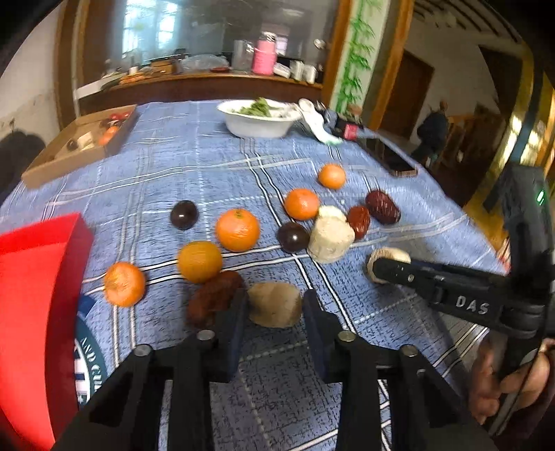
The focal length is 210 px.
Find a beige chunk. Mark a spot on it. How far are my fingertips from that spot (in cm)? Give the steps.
Where the fingertips would meet: at (273, 294), depth ≈ 13.1 cm
Beige chunk: at (275, 304), depth ≈ 11.4 cm
Ahead = object depth − fingertip depth = 11.4 − 13.1 = -1.7 cm
Right of the fingertips ≈ 0.1 cm
Down from the fingertips ≈ 0.1 cm
Straight-line distance = √(ahead² + right² + down²) = √((-1.7)² + 0.1² + 0.1²) = 1.7 cm
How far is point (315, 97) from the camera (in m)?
0.68
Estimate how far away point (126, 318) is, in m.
0.12
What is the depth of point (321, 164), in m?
0.31
